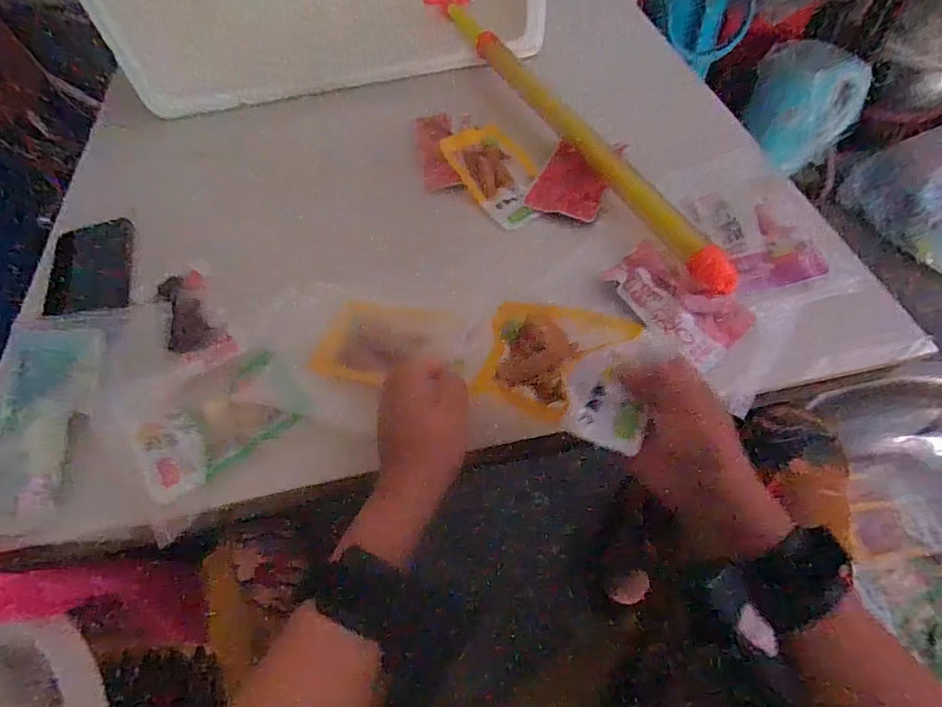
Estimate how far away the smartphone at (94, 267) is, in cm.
50.8
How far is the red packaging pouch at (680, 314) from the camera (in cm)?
43.2
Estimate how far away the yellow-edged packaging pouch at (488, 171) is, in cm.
53.0
